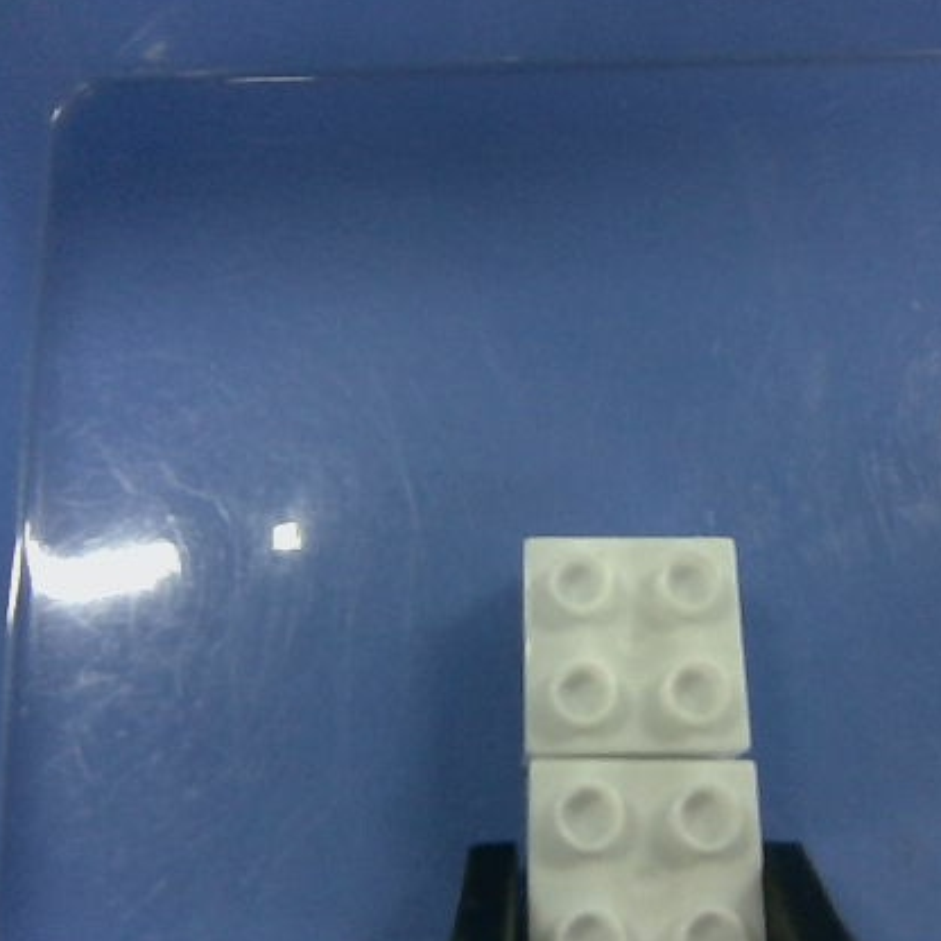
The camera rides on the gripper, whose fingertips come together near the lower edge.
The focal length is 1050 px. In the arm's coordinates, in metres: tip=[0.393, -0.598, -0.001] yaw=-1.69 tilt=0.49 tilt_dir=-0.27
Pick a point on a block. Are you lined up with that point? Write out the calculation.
Block: pixel (648, 908)
Going straight down, the gripper lands at: (638, 915)
Error right in the image ≈ -0.001 m
Error up in the image ≈ 0.001 m
Image right, in the arm's axes = (cos(yaw), sin(yaw)) = (cos(-1.69), sin(-1.69)) = (-0.119, -0.993)
Image up, in the arm's axes = (-sin(yaw), cos(yaw)) = (0.993, -0.119)
Move = error right * image right + error up * image up = -0.001 * (-0.119, -0.993) + 0.001 * (0.993, -0.119) = (0.001, 0.001) m
Target = tip + move = (0.393, -0.598) + (0.001, 0.001) = (0.394, -0.597) m
Distance to move = sqrt(0.001^2 + 0.001^2) = 0.001 m
Lined up (within 0.02 m)? 0.001 < 0.02, so yes
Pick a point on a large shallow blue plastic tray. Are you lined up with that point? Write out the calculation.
Large shallow blue plastic tray: pixel (410, 279)
Going straight down, the gripper lands at: (638, 915)
Error right in the image ≈ -0.038 m
Error up in the image ≈ 0.111 m
Image right, in the arm's axes = (cos(yaw), sin(yaw)) = (cos(-1.69), sin(-1.69)) = (-0.119, -0.993)
Image up, in the arm's axes = (-sin(yaw), cos(yaw)) = (0.993, -0.119)
Move = error right * image right + error up * image up = -0.038 * (-0.119, -0.993) + 0.111 * (0.993, -0.119) = (0.115, 0.025) m
Target = tip + move = (0.393, -0.598) + (0.115, 0.025) = (0.508, -0.573) m
Distance to move = sqrt(0.115^2 + 0.025^2) = 0.118 m
Lined up (within 0.02 m)? 0.118 >= 0.02, so no
